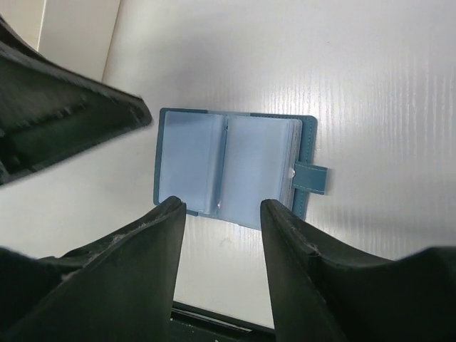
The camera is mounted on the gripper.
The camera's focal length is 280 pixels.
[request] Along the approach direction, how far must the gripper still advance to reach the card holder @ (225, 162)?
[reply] 9 centimetres
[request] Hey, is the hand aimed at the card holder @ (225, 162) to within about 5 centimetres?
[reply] No
